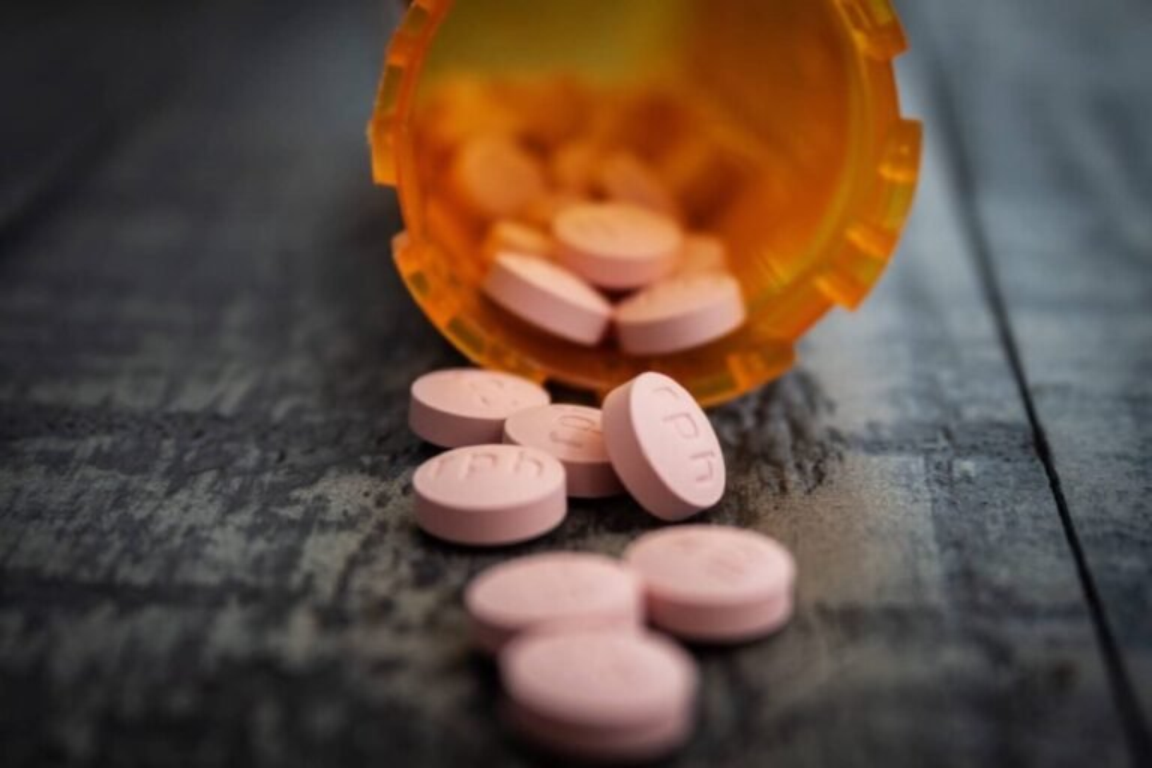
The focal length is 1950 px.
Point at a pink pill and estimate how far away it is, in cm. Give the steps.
Position in the image: (600, 692)
Edge pixels: (501, 678), (693, 704)
Apparent span = sqrt((693 - 501)**2 + (704 - 678)**2) = 194 px
Physical span ~ 1.0 cm
Depth = focal length * physical span / apparent span = 1950 * 1.0 / 194 = 10.1 cm
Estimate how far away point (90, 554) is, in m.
0.119
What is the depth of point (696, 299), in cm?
14.1
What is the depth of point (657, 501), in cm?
12.3
